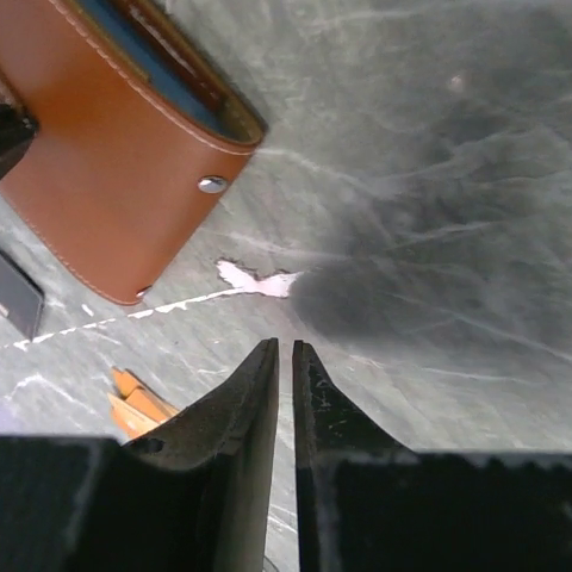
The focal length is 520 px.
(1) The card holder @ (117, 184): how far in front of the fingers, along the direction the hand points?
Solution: Roughly 27mm.
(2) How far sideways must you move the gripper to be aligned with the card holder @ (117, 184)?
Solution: Left 45mm.
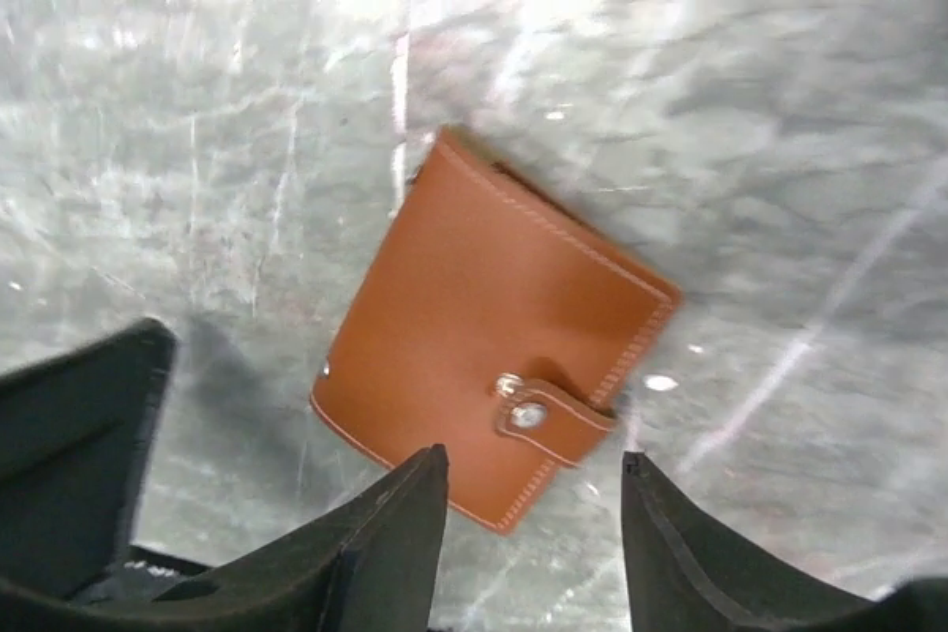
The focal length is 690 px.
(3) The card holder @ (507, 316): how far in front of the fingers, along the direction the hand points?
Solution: Roughly 55mm.
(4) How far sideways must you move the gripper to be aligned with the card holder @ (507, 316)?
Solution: Left 8mm.
